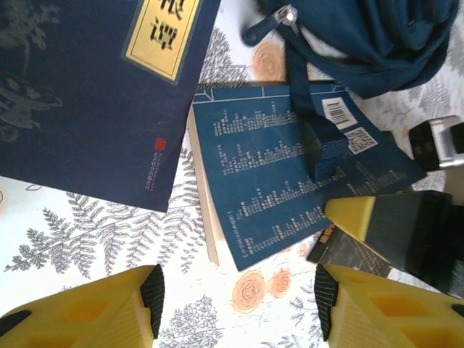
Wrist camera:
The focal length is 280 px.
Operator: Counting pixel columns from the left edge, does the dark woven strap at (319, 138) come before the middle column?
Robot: no
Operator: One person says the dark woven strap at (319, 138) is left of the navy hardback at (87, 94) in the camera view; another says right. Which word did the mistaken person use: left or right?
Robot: left
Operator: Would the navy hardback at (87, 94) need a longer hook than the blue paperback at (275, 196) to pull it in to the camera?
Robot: no
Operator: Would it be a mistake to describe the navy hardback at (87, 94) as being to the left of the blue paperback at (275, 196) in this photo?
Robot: no
